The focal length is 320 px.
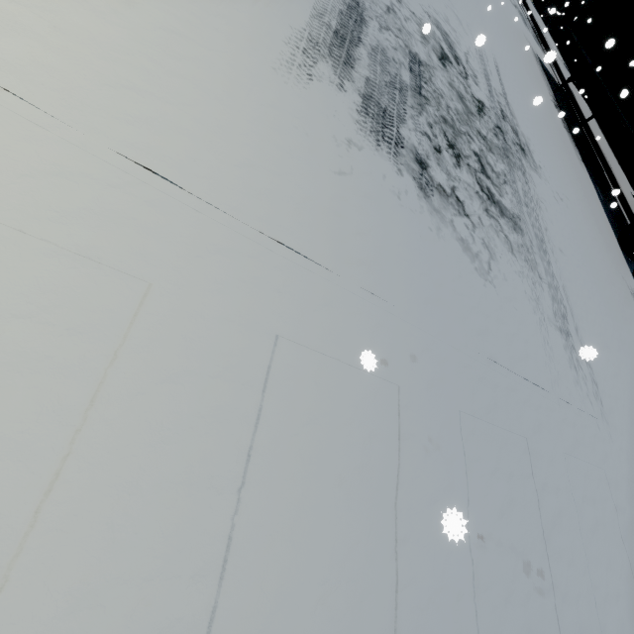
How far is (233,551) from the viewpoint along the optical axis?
1104 millimetres

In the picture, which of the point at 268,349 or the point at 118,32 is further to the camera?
the point at 118,32

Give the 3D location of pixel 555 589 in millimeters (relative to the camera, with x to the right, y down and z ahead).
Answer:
(1518, 1739, 2020)

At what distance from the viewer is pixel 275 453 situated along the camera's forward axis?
132 cm

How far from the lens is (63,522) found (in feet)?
2.96

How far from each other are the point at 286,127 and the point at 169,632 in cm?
252

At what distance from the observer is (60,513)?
0.91 m

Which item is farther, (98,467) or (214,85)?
(214,85)

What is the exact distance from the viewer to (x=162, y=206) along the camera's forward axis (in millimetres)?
1425

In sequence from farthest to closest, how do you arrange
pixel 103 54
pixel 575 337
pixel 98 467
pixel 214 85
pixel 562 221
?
1. pixel 562 221
2. pixel 575 337
3. pixel 214 85
4. pixel 103 54
5. pixel 98 467

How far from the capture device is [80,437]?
38.8 inches

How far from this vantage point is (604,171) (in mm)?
13008

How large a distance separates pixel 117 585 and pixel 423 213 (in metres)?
2.96

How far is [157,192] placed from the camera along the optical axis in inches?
56.3

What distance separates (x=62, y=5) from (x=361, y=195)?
183cm

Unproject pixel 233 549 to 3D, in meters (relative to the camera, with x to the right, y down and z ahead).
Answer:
(-0.29, 0.81, 1.11)

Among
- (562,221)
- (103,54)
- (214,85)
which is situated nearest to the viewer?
(103,54)

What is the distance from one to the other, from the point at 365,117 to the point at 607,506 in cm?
407

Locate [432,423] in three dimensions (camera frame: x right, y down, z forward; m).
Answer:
(0.70, 0.64, 1.92)

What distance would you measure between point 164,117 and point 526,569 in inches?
129

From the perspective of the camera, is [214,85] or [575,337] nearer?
[214,85]

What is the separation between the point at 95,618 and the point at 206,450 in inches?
19.3

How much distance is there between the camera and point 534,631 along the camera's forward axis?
1801mm
